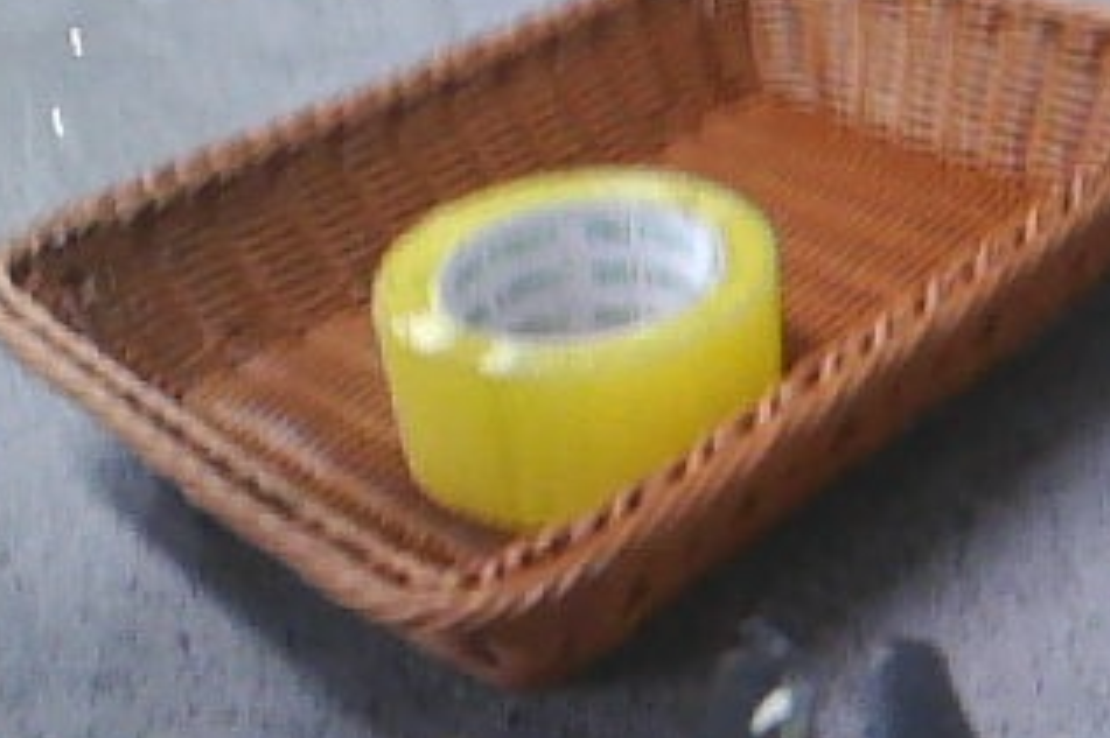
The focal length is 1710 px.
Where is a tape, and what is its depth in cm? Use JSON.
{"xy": [562, 271], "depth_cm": 49.9}
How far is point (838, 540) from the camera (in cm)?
46.3
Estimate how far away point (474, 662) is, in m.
0.41
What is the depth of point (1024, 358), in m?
0.53
